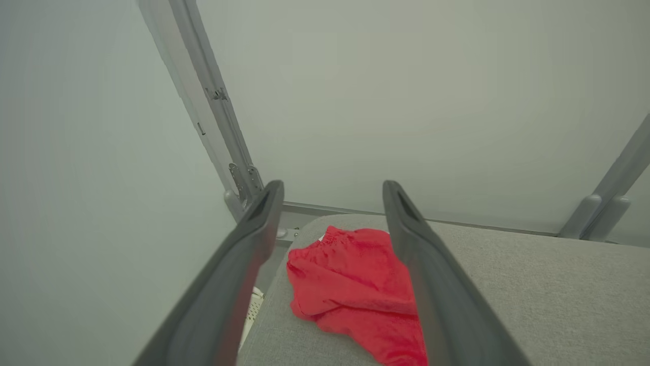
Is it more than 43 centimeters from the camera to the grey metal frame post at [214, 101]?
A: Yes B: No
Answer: A
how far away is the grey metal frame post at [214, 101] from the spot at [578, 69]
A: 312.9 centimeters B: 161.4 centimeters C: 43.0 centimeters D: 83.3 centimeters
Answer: D
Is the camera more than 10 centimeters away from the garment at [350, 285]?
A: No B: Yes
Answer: B
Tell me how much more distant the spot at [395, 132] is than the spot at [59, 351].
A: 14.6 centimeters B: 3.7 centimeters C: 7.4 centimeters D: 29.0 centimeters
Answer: D
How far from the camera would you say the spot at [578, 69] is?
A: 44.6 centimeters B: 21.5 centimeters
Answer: A
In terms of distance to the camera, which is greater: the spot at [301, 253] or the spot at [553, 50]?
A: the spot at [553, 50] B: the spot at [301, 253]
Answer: A
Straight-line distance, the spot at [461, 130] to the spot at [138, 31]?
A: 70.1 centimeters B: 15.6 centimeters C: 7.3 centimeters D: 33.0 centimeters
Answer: A
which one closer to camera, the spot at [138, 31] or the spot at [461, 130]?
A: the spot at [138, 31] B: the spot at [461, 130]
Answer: A
